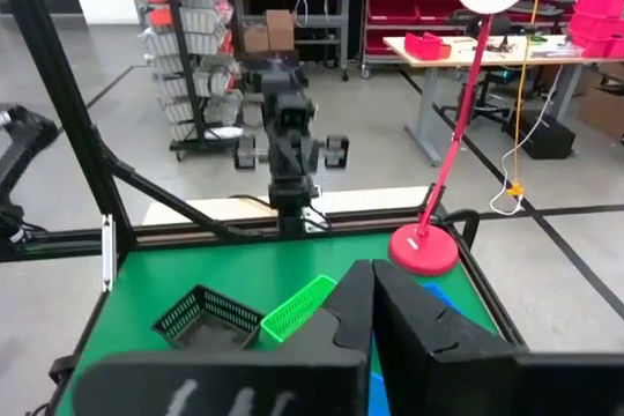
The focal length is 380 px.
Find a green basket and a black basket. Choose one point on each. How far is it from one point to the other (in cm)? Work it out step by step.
Green basket: at (291, 313), depth ≈ 65.0 cm
Black basket: at (209, 322), depth ≈ 66.9 cm
Gap across the image ≈ 15.1 cm
Depth gap = 66.9 − 65.0 = 1.9 cm
Distance = √(gap across the image² + depth gap²) = √(15.1² + 1.9²) = 15.2 cm
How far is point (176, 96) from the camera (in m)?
2.639
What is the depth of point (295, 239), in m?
0.854
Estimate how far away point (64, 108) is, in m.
0.624
